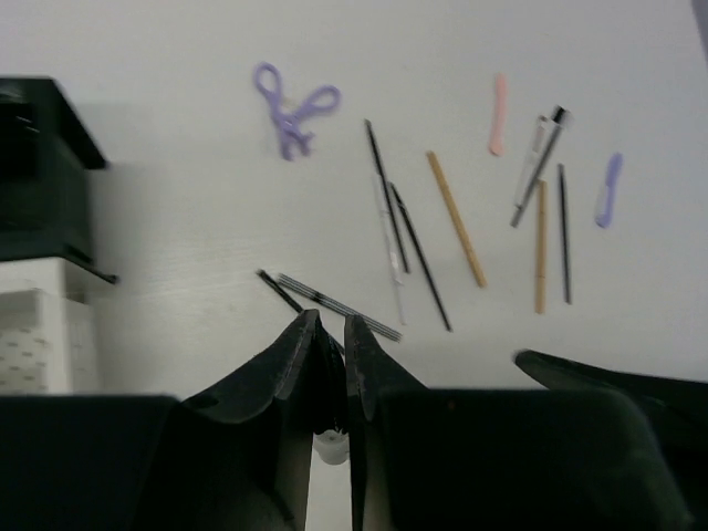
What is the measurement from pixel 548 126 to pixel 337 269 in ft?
1.035

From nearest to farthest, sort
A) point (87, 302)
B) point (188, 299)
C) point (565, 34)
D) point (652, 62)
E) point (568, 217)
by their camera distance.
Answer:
point (87, 302) → point (188, 299) → point (568, 217) → point (565, 34) → point (652, 62)

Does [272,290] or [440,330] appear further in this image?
[440,330]

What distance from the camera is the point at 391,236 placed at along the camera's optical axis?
16.89 inches

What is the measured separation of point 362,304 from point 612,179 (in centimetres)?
35.9

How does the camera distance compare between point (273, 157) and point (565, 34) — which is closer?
point (273, 157)

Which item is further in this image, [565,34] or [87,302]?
[565,34]

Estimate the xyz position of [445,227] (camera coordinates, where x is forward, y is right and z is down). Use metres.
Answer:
(0.449, 0.099, -0.047)

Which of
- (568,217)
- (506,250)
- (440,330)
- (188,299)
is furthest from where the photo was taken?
(568,217)

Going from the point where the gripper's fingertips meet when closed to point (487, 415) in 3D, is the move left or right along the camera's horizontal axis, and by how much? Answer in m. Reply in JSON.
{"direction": "right", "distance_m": 0.016}

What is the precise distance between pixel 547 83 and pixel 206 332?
48.1 cm

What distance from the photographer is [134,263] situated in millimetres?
360

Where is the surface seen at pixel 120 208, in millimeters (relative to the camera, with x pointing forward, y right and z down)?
(364, -195, -54)

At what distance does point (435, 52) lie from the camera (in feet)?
1.572

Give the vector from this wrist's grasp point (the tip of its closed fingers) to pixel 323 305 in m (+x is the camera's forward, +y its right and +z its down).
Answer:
(0.249, -0.018, 0.014)

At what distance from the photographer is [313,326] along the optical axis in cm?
12.9

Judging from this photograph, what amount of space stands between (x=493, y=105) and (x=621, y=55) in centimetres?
22.7

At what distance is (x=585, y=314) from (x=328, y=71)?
0.385 meters

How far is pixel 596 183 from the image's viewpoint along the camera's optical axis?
1.695 feet

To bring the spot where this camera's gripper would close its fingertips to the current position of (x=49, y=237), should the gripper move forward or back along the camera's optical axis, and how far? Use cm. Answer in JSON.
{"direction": "forward", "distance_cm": 8.3}

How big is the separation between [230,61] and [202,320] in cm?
24.7

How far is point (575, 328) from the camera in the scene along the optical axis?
18.72 inches

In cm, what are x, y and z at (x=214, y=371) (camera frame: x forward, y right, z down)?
(36.5, -11.5, 8.4)

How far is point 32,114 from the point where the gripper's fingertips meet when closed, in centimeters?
23.3

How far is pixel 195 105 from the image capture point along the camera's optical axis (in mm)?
395

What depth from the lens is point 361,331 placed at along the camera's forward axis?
123mm

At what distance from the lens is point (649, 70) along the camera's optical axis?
1.880 feet
